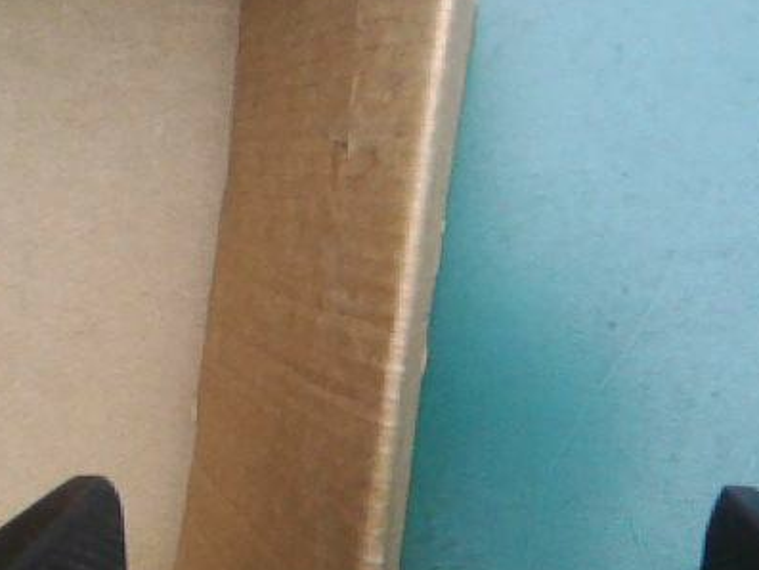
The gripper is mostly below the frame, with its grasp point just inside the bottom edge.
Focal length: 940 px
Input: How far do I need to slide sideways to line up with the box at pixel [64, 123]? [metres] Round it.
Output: 0.09 left
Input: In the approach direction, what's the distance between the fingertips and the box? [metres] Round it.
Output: 0.15
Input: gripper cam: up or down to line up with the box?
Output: up
